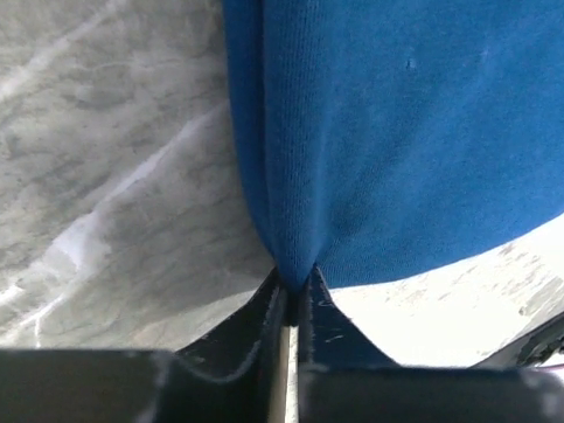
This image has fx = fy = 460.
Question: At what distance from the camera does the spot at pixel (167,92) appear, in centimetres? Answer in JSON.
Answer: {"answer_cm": 9.2}

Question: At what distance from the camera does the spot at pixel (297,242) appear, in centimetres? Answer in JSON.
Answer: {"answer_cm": 12.7}

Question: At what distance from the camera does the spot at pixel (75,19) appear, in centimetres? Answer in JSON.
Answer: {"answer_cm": 7.7}

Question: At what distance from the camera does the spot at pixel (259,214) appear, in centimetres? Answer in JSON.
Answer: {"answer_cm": 12.2}

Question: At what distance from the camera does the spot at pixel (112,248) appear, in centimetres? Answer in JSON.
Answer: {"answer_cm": 11.1}

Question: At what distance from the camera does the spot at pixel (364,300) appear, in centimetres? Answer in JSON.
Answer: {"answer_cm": 19.6}

